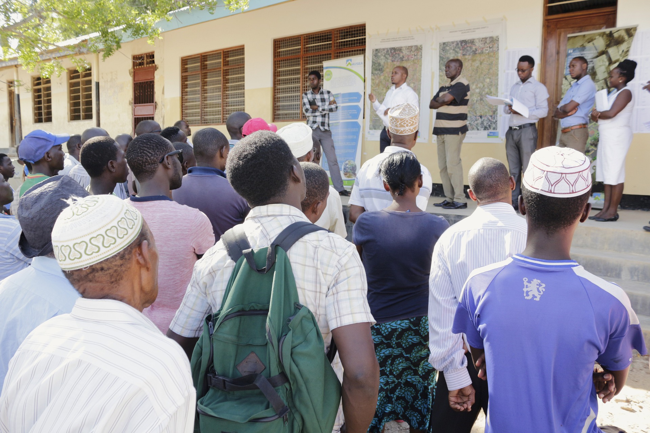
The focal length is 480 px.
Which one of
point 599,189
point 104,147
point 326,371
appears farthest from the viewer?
point 599,189

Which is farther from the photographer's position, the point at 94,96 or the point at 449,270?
the point at 94,96

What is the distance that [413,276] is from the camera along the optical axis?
2561 millimetres

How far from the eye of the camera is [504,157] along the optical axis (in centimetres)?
713

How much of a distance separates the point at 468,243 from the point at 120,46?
9.06m

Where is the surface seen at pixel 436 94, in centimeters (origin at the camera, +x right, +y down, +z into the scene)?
(157, -171, 675)

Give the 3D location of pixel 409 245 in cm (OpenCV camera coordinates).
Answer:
(44, 15, 253)

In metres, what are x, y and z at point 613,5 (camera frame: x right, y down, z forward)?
(3.84, -2.80, 6.38)

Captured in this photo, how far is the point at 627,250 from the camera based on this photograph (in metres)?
4.94

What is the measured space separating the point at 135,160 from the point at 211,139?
0.95 meters

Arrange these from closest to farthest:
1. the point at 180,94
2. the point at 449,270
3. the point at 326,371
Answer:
1. the point at 326,371
2. the point at 449,270
3. the point at 180,94

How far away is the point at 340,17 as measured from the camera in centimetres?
882

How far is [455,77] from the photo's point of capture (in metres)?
6.66

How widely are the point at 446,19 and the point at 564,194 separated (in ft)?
22.2

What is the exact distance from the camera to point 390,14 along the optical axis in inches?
320

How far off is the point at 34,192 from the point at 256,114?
8886mm

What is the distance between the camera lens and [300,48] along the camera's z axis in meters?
9.67

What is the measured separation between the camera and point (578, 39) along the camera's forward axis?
6.52 m

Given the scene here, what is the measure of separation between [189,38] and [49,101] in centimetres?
768

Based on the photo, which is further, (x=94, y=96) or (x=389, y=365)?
(x=94, y=96)

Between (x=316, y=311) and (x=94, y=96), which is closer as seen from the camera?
(x=316, y=311)

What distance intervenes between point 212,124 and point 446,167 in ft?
21.4

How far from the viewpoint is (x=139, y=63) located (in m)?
13.1
